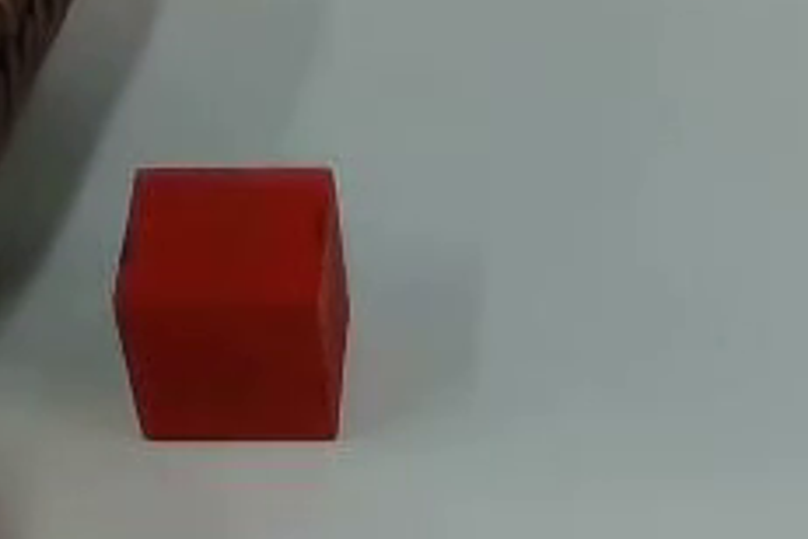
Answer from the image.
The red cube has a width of 56 mm.
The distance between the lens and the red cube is 498 mm.
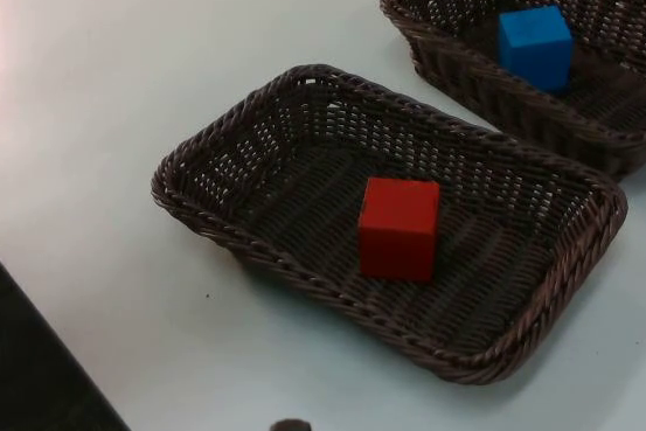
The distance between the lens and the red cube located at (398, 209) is 470 mm.
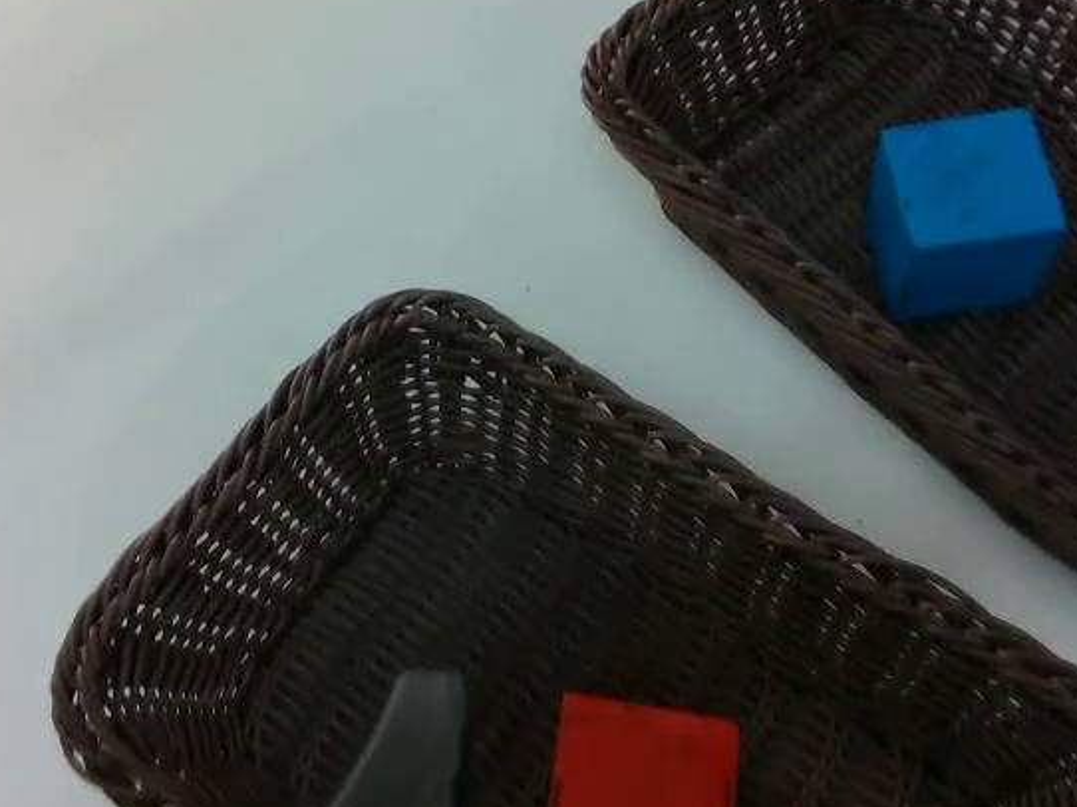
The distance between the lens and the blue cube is 401 mm.
